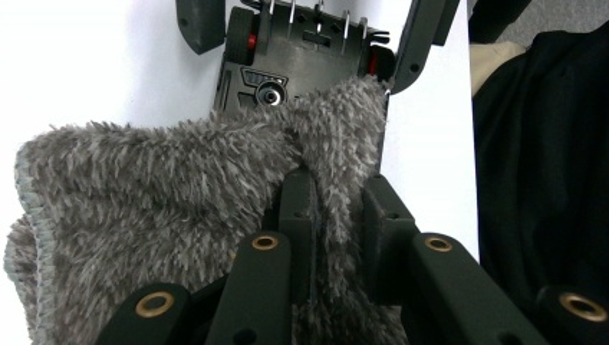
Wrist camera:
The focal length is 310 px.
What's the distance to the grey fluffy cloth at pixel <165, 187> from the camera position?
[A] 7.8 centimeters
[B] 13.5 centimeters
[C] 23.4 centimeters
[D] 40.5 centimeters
[A] 7.8 centimeters
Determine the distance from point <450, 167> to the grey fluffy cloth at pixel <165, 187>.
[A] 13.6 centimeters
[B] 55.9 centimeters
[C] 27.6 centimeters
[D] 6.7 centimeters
[A] 13.6 centimeters
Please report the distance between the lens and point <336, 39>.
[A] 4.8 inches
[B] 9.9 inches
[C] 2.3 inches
[A] 4.8 inches
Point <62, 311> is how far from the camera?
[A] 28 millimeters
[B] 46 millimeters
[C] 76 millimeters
[C] 76 millimeters
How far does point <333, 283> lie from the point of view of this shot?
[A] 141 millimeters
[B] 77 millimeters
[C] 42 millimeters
[B] 77 millimeters
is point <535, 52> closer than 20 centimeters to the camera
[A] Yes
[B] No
[B] No
